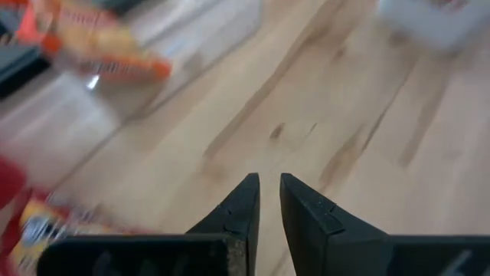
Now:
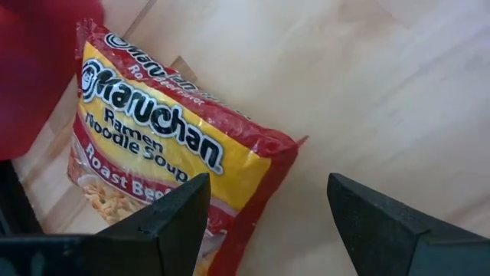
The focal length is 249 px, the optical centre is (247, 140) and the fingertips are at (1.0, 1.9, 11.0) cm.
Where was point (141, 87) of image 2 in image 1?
[81, 229]
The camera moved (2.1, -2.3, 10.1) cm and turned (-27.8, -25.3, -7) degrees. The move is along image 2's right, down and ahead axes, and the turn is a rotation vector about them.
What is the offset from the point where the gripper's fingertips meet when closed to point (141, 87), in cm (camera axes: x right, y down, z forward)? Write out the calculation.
Match in image 1: (81, 229)
Lens distortion: small
Without the rotation = (81, 229) rotated by (27.8, 25.3, 7) degrees = (213, 88)
Shift in x = 213 − 141 = 72 px
Pixels from centre = 213 − 247 = -34 px
Depth = (focal length × move right − pixels from centre × move ahead) / shift = (249 × 2.1 − (-34) × 10.1) / 72 = (522.9 − (-343.4)) / 72 = 866.3 / 72 = 12.0 cm
Right of the camera = (x − centre x) × depth / focal length = (141 − 247) × 12.0 / 249 = -5.1 cm
Down from the camera = (y − centre y) × depth / focal length = (87 − 140) × 12.0 / 249 = -2.6 cm
Offset = (right, down, depth) − fingertips = (-5.1, -2.6, 12.0) − (1.0, 1.9, 11.0) = (-6.1, -4.5, 1.0) cm
Would the fingertips close on that exact spot? no
